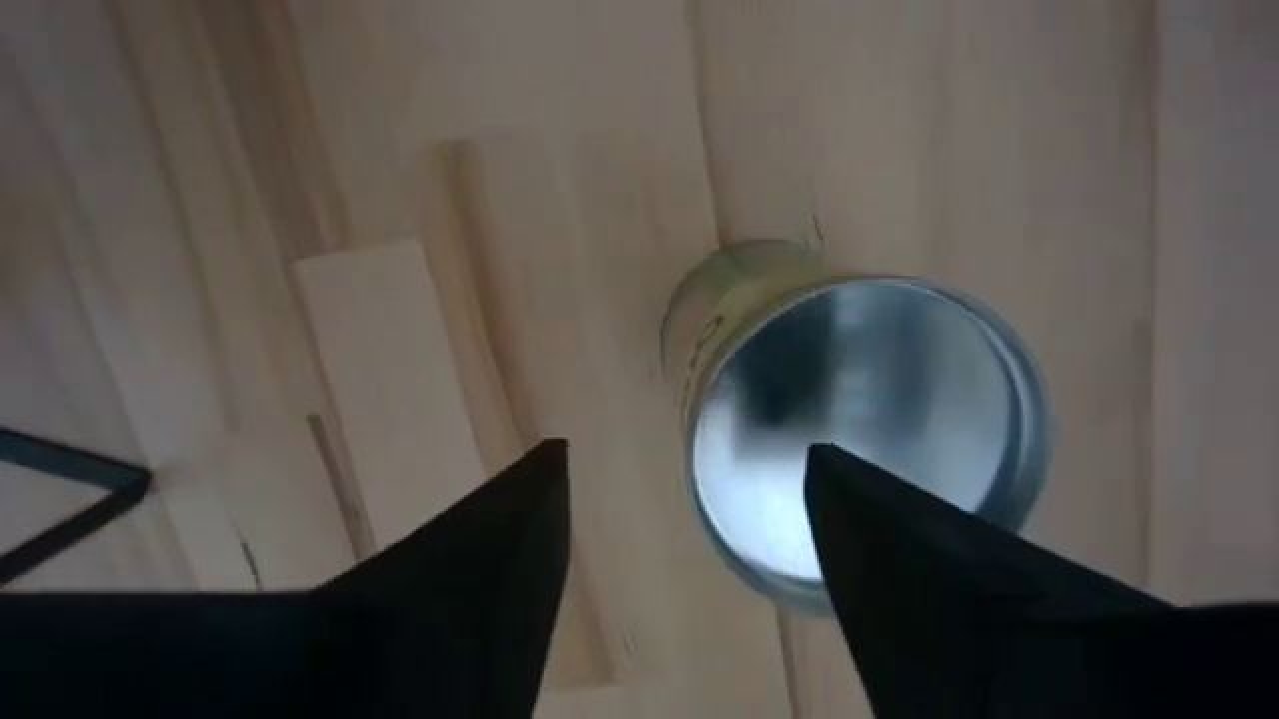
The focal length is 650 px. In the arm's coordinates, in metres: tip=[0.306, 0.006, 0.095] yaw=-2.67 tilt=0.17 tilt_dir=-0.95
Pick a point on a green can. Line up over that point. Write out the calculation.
Green can: at (858, 430)
Going straight down, the gripper lands at: (700, 460)
Error right in the image ≈ 0.030 m
Error up in the image ≈ 0.005 m
Image right, in the arm's axes = (cos(yaw), sin(yaw)) = (cos(-2.67), sin(-2.67)) = (-0.891, -0.454)
Image up, in the arm's axes = (-sin(yaw), cos(yaw)) = (0.454, -0.891)
Move = error right × image right + error up × image up = 0.030 × (-0.891, -0.454) + 0.005 × (0.454, -0.891) = (-0.024, -0.018) m
Target = tip + move = (0.306, 0.006) + (-0.024, -0.018) = (0.282, -0.012) m
Length of the move = √((-0.024)² + (-0.018)²) = 0.030 m
Lined up before the move (within 0.02 m)? 0.030 ≥ 0.02, so no
